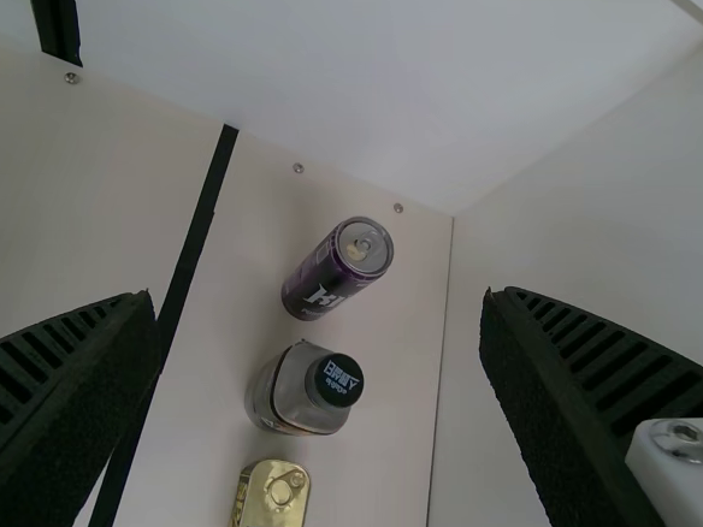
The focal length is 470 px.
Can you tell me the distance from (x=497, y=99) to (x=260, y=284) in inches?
12.03

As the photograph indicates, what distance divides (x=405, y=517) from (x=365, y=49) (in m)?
0.467

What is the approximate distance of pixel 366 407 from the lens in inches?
20.04

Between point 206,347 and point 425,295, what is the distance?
271mm

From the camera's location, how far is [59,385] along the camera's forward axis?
0.077m

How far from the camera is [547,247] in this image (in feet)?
1.513

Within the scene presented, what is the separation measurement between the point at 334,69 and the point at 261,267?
0.709 ft

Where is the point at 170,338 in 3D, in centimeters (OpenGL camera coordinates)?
(-17.3, -7.2, -45.0)

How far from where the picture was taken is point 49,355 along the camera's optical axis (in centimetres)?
8.4

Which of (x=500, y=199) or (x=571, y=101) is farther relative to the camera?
(x=500, y=199)

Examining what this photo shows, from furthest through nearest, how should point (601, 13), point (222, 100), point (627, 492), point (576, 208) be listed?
point (222, 100)
point (576, 208)
point (601, 13)
point (627, 492)

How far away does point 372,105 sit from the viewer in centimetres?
49.7

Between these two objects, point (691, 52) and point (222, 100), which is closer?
point (691, 52)

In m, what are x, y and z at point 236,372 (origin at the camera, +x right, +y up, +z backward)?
(-0.113, -0.108, -0.465)

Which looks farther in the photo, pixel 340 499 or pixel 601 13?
pixel 340 499

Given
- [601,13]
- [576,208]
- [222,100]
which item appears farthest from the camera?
[222,100]

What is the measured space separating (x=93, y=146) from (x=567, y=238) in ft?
1.567

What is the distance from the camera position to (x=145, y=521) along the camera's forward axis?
391mm

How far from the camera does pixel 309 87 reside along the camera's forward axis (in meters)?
0.489

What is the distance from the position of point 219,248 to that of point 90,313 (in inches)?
16.36

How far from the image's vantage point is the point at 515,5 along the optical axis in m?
0.376

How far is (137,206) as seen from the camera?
0.481 metres

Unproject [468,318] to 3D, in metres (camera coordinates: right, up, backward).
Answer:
(0.136, -0.064, -0.547)
